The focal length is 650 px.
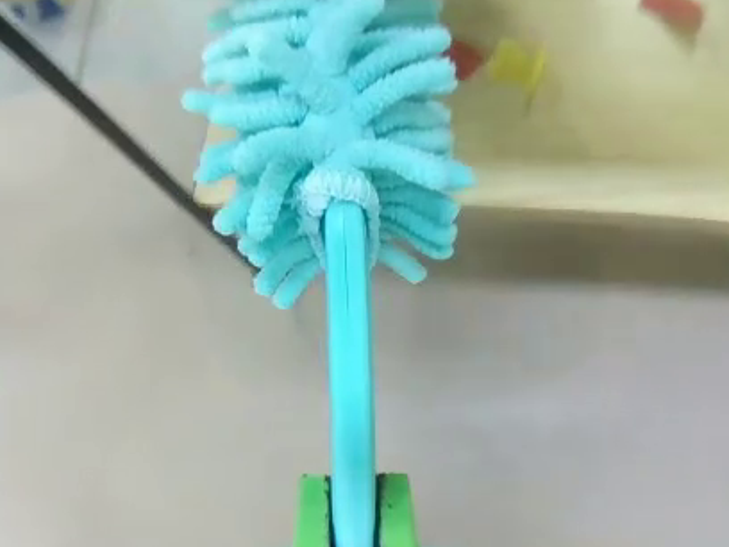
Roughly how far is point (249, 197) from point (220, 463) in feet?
1.127

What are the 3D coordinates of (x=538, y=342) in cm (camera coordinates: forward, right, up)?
(41.6, 11.4, -4.3)

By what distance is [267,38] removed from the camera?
15.0 centimetres

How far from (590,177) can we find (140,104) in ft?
1.439

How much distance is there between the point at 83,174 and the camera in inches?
22.38

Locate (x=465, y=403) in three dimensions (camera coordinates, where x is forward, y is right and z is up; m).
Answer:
(0.417, 0.067, -0.083)

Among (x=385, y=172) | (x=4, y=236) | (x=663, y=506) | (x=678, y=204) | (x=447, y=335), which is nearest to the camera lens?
(x=385, y=172)

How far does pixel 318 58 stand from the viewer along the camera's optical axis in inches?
5.91

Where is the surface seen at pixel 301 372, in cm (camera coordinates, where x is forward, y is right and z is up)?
(45.5, -4.4, -7.0)

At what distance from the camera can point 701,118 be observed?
26.8 cm

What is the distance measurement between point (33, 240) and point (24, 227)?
0.071 feet

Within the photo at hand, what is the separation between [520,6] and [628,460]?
10.74 inches

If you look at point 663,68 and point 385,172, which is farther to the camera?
point 663,68

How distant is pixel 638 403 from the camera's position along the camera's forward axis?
1.265 feet

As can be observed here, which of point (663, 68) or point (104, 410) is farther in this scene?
point (104, 410)

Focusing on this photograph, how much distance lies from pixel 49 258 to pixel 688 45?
0.533 m

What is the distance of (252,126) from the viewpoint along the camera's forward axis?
0.499ft

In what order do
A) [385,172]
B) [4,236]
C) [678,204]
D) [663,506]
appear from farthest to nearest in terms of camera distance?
[4,236] → [663,506] → [678,204] → [385,172]

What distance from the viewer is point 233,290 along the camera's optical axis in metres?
0.488

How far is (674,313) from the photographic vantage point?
0.395 m

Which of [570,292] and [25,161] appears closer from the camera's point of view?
[570,292]

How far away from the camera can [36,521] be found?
1.574ft

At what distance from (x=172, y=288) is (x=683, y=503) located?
405 mm
